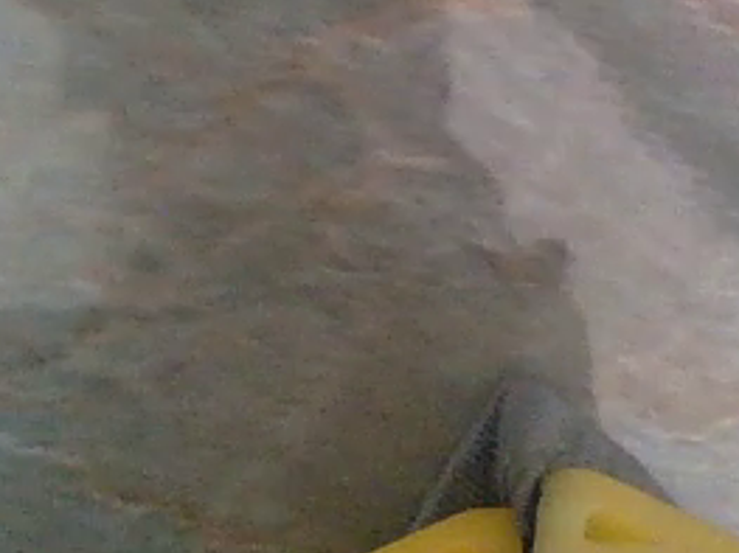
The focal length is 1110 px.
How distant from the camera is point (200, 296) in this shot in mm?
94

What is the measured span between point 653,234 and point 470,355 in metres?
0.02

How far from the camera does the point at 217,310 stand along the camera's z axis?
95 mm

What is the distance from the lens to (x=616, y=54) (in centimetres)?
9.3

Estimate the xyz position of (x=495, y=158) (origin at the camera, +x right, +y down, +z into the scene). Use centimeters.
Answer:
(1.1, -1.0, 9.4)

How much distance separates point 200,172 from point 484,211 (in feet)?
0.08

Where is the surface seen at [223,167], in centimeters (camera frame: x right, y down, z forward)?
(-1.2, -0.9, 9.2)

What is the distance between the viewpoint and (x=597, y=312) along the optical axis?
9.8cm

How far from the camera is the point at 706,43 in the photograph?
0.307 feet

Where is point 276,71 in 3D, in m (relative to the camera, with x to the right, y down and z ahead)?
(-0.008, -0.017, 0.091)

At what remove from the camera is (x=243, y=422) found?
97mm

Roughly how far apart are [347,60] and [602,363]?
0.04m

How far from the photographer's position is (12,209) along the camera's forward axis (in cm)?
9.2

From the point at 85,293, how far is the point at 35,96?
0.053 ft

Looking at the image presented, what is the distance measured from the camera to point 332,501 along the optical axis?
0.10 metres

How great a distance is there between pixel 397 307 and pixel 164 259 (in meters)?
0.02

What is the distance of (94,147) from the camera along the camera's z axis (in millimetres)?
91
